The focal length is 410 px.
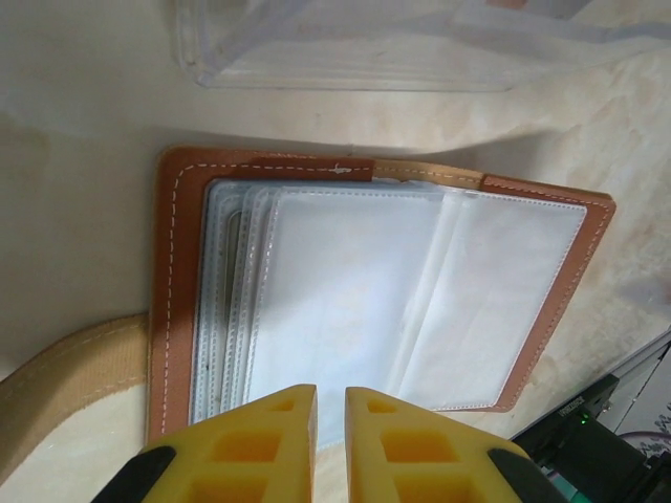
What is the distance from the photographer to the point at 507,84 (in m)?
0.137

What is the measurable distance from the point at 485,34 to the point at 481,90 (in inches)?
0.65

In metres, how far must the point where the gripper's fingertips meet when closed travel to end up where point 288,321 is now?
0.026

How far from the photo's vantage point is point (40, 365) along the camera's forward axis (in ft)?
0.293

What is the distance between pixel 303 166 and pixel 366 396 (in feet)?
0.183

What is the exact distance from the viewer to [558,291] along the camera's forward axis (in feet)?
0.506

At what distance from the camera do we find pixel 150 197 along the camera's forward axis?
0.089 m

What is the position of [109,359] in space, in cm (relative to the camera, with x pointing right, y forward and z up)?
(-5.3, 9.9, -2.5)

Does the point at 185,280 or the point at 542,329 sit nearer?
the point at 185,280

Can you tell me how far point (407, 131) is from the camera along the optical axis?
0.397ft

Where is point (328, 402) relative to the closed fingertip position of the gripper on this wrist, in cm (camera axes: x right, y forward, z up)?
(-0.1, 4.3, -1.5)

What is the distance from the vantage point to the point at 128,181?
8.5 cm

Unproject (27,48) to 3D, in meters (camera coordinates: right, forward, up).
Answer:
(-0.049, 0.067, 0.034)

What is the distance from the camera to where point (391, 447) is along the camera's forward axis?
7.1 cm

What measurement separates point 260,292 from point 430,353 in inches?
3.18

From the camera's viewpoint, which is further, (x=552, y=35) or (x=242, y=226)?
(x=552, y=35)

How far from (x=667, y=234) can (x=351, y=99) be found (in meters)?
0.339

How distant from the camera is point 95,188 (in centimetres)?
8.2

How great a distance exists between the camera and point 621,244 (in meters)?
0.272

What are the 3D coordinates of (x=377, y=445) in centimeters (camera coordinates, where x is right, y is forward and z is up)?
(0.8, 6.5, -3.0)

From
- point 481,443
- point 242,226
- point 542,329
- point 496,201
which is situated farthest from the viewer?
point 542,329

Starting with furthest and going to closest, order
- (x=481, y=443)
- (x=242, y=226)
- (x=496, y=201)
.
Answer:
(x=496, y=201), (x=242, y=226), (x=481, y=443)

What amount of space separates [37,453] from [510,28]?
17.6 centimetres

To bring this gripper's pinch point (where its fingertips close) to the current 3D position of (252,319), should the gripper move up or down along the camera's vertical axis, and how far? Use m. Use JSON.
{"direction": "up", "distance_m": 0.018}

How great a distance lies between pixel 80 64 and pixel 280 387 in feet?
0.303

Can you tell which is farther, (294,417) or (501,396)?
(501,396)

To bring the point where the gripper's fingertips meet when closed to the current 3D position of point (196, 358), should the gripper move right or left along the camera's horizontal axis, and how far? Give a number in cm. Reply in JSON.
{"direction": "left", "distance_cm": 3.5}
